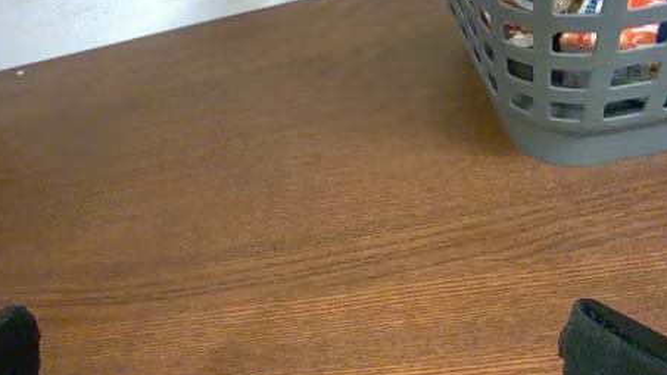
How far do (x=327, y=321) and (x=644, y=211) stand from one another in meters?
0.187

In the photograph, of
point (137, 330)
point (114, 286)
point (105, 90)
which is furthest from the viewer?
point (105, 90)

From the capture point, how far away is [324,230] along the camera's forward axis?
311mm

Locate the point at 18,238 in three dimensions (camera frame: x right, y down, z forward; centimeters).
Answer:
(-24.9, 4.1, 37.1)

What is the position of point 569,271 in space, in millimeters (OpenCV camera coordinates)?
(123, 44, 255)

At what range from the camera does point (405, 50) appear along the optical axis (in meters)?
0.442

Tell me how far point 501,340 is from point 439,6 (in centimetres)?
36.3

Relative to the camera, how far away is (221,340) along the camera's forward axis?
271mm

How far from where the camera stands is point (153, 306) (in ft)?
0.975

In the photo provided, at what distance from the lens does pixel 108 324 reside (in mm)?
295

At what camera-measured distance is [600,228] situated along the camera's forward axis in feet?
0.882

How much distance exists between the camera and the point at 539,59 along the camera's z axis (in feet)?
0.805

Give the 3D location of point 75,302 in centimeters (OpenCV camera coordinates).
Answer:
(-17.0, 7.6, 31.3)

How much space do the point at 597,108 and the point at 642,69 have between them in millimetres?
28

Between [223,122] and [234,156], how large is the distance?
0.054 metres

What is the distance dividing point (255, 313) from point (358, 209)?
0.093m

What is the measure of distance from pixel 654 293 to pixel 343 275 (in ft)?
0.516

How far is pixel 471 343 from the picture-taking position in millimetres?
240

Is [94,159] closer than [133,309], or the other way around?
[133,309]

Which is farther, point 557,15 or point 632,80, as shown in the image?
point 632,80

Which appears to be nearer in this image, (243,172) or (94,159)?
(243,172)

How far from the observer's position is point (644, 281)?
0.796 feet

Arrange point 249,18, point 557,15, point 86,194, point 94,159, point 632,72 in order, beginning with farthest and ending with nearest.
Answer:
point 249,18 → point 94,159 → point 86,194 → point 632,72 → point 557,15
